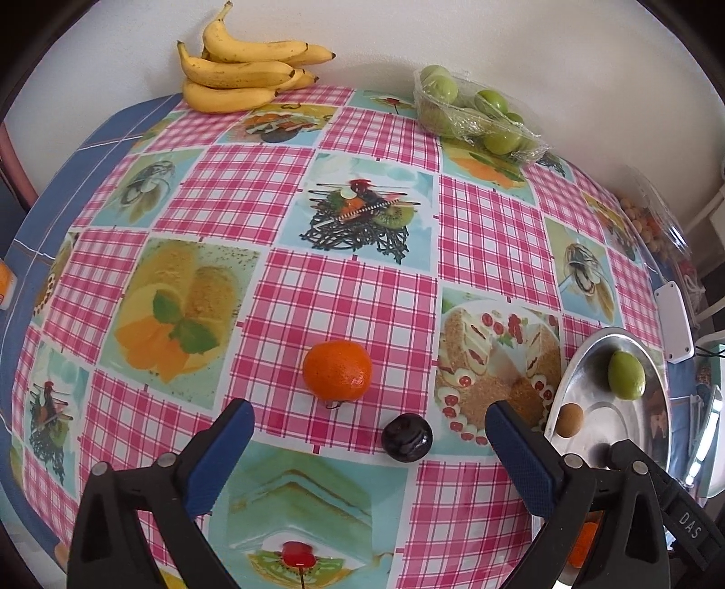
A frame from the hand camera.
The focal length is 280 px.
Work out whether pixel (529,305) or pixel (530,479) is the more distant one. Pixel (529,305).
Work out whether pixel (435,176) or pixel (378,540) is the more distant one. Pixel (435,176).
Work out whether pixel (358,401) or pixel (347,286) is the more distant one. Pixel (347,286).
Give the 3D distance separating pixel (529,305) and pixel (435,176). Approx. 0.148 metres.
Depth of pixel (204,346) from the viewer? Approx. 0.156 metres.
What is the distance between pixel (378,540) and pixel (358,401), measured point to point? Approx. 0.088 metres.
